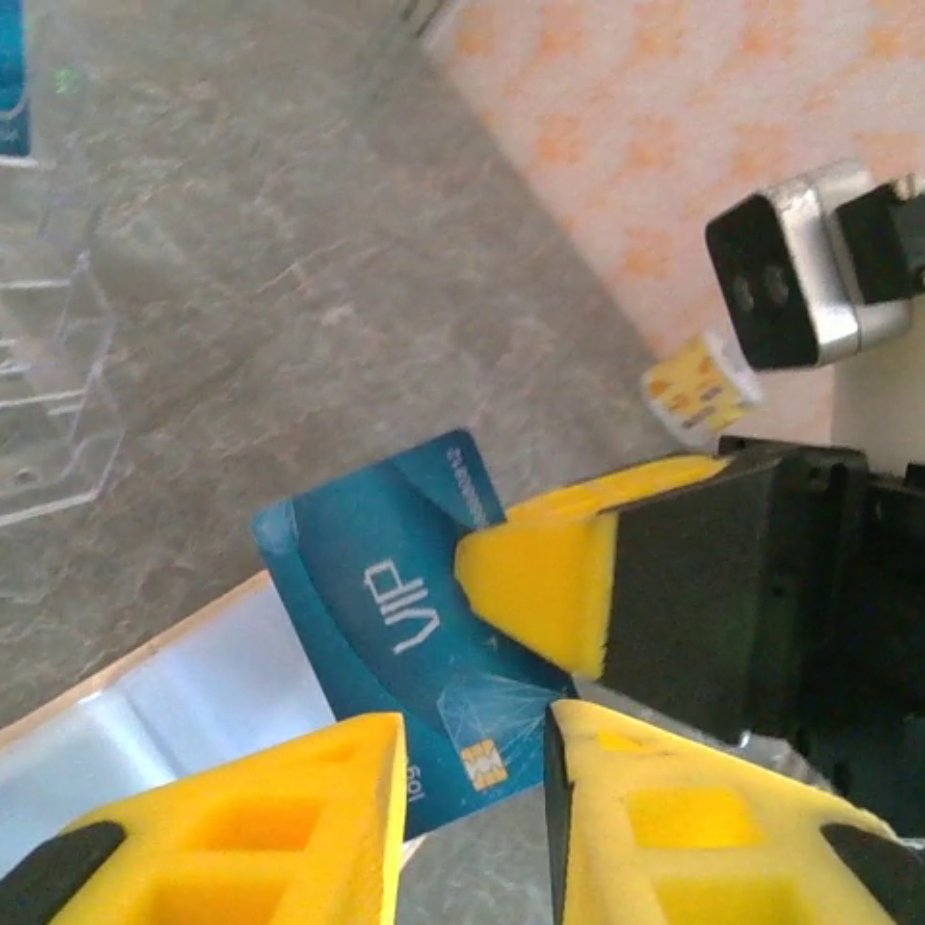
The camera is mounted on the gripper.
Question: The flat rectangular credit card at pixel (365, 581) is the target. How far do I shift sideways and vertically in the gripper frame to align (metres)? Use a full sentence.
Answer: The in-plane displacement from the gripper axis to the flat rectangular credit card at pixel (365, 581) amounts to 0.025m left and 0.027m down.

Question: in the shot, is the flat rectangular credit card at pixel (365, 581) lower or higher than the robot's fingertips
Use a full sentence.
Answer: In the shot, the flat rectangular credit card at pixel (365, 581) appears higher than the robot's fingertips.

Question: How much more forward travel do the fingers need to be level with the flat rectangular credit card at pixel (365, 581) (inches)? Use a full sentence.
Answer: For the fingertips to be even with the flat rectangular credit card at pixel (365, 581), the arm must advance 2.9in.

